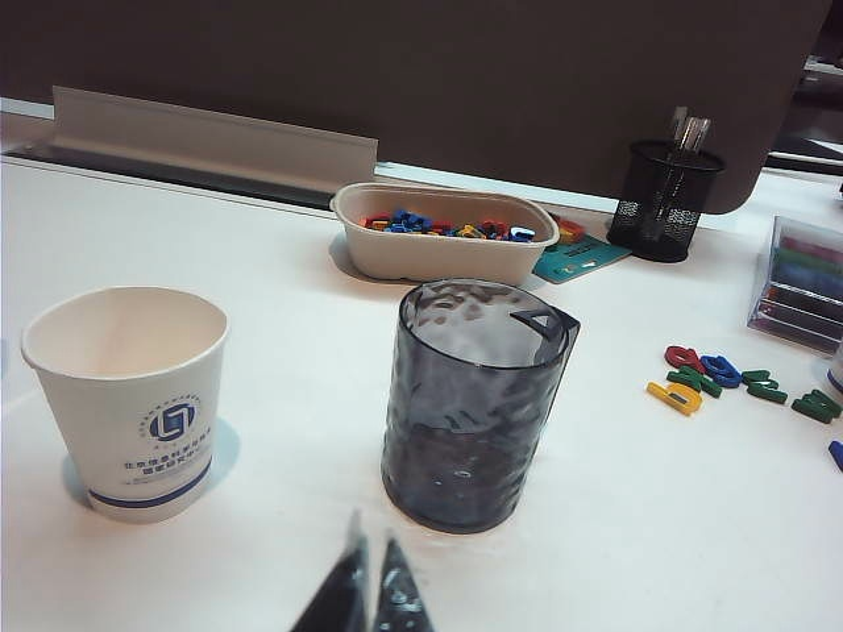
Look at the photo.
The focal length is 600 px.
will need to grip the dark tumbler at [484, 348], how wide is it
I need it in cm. 6.8
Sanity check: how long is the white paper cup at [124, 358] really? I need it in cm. 9.8
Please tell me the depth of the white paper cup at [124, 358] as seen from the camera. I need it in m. 0.278
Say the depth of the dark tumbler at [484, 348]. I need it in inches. 12.3
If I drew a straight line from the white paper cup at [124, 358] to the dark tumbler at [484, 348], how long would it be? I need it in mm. 173
